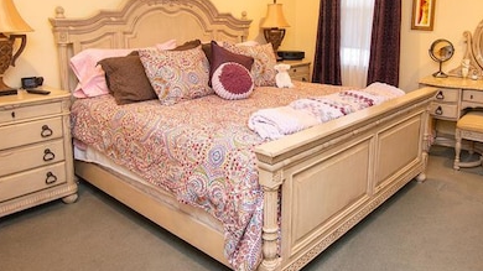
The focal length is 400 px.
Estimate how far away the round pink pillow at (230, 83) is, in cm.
307.6
